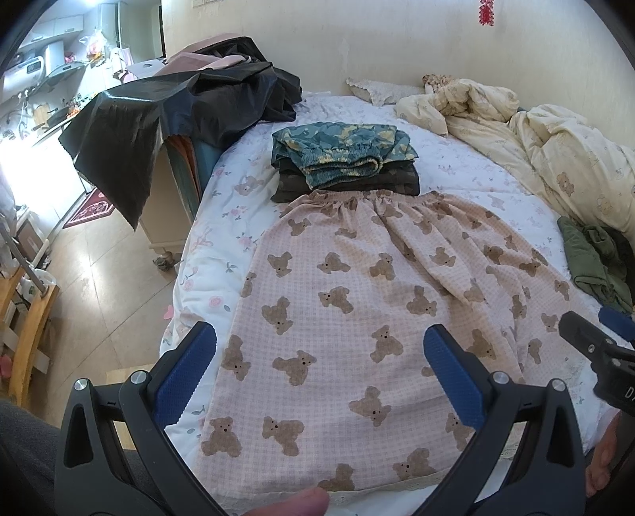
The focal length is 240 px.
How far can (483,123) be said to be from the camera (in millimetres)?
727

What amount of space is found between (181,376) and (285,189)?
1.285ft

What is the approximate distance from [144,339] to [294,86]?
1177mm

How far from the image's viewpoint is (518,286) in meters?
0.299

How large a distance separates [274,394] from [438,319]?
209 mm

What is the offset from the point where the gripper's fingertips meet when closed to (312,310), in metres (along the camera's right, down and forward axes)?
(-0.007, 0.029, 0.152)

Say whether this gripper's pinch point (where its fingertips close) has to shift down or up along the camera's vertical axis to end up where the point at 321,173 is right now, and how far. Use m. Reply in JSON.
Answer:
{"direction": "up", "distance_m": 0.180}

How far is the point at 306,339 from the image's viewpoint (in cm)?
25.6

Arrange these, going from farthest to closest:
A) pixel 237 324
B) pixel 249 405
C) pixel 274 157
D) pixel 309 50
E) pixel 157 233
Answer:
pixel 309 50, pixel 157 233, pixel 274 157, pixel 237 324, pixel 249 405

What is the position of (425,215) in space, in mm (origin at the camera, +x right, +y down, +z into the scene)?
(196, -75, 412)

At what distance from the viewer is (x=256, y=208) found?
1.357 ft

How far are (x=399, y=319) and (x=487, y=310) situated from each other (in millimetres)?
116

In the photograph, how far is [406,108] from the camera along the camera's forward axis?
86.8cm

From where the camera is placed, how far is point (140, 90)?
326 millimetres

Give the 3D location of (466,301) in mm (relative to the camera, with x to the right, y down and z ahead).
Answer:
(189, 57, 266)

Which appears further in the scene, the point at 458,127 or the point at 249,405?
the point at 458,127

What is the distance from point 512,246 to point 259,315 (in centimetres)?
45.8

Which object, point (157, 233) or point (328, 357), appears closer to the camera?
point (328, 357)

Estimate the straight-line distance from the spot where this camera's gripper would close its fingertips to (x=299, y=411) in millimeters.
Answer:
135

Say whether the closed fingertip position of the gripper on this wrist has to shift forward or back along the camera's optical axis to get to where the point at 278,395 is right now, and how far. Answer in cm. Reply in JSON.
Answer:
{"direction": "forward", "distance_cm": 7.8}

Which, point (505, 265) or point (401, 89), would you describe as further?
point (401, 89)

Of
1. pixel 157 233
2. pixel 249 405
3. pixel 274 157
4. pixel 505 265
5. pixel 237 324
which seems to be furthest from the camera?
pixel 157 233

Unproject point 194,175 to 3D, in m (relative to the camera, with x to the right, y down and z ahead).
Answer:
(-0.248, -0.163, 0.424)

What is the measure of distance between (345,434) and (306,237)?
269 millimetres

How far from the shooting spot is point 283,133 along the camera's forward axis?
46.9 cm

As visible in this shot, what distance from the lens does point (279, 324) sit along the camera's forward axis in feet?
0.872

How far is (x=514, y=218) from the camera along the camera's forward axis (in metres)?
0.428
